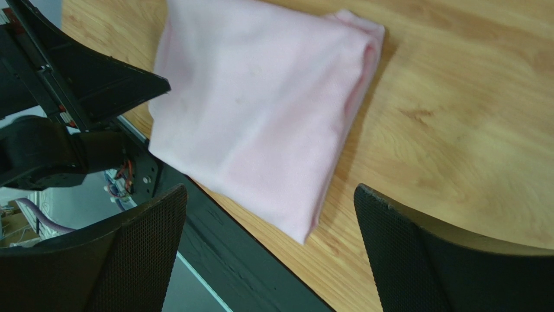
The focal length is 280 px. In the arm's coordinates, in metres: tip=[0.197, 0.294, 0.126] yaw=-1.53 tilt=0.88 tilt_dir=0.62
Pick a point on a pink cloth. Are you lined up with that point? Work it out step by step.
Pink cloth: at (268, 66)
Going straight down, the gripper lands at: (342, 156)
Gap right in the image ≈ -0.065 m
Gap up in the image ≈ 0.077 m
Image right, in the arm's axes = (cos(yaw), sin(yaw)) = (cos(-1.53), sin(-1.53)) = (0.041, -0.999)
Image up, in the arm's axes = (-sin(yaw), cos(yaw)) = (0.999, 0.041)
Move = gap right × image right + gap up × image up = -0.065 × (0.041, -0.999) + 0.077 × (0.999, 0.041) = (0.074, 0.068) m
New position = tip + move = (0.197, 0.294) + (0.074, 0.068) = (0.271, 0.362) m
Distance to move = √(0.074² + 0.068²) = 0.100 m
Lined up (within 0.02 m)? 0.100 ≥ 0.02, so no
